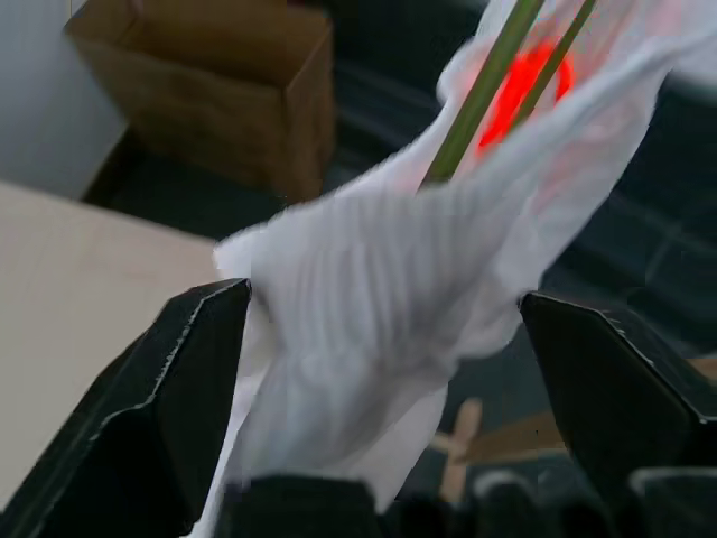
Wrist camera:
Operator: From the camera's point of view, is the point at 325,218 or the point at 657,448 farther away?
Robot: the point at 325,218
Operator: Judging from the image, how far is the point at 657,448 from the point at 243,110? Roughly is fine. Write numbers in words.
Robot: eighty-six centimetres
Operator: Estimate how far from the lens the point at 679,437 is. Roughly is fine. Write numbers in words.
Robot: six centimetres
